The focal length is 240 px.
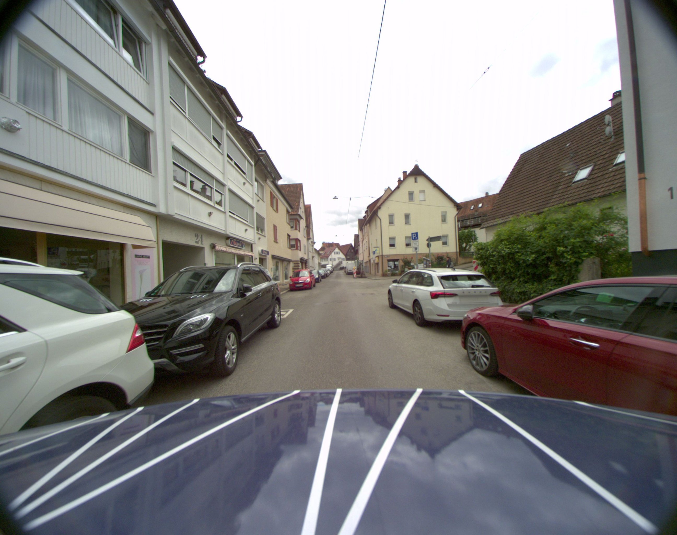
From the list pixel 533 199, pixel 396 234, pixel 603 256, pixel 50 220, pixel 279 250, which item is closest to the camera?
pixel 50 220

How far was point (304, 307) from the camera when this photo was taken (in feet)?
34.6

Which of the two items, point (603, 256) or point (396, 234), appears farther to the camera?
point (396, 234)

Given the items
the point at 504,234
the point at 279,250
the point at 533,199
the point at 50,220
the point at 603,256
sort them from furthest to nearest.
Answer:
1. the point at 279,250
2. the point at 533,199
3. the point at 504,234
4. the point at 603,256
5. the point at 50,220

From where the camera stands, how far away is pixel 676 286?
3811mm

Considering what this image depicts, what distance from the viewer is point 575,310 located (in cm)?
214

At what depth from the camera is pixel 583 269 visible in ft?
17.9

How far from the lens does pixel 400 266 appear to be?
31161mm

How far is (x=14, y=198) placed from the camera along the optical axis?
12.5 ft

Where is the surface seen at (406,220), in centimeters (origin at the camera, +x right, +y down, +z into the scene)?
(886, -661, 3141)

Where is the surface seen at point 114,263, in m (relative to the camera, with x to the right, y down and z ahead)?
(-5.80, -0.18, 6.11)

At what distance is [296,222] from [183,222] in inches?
1057

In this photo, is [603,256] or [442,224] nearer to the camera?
[603,256]

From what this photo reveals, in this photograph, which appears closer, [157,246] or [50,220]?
[50,220]

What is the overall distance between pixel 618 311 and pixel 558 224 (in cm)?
615

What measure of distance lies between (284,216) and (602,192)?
77.8 feet

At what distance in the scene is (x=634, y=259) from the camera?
434 cm

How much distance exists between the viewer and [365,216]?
5445cm

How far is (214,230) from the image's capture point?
1036 centimetres

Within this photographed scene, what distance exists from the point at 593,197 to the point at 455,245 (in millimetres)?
18642

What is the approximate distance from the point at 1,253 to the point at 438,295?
1234 cm

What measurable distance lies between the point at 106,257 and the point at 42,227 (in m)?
2.47

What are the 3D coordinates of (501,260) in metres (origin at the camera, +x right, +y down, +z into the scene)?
(5.39, -0.31, 7.92)
